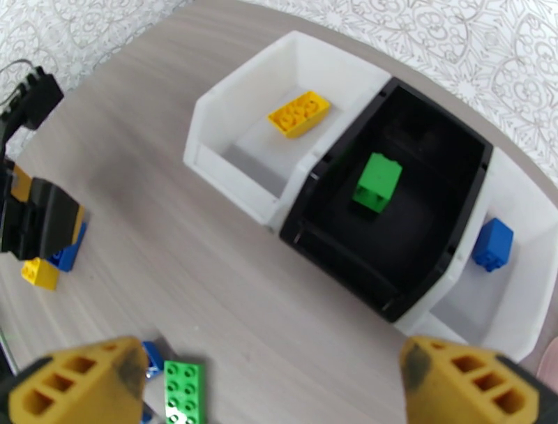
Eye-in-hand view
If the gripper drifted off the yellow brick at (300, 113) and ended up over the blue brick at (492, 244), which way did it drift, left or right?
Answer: right
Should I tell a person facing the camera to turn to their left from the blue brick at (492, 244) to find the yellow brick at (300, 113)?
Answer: no
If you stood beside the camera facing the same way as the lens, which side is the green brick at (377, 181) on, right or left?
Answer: right
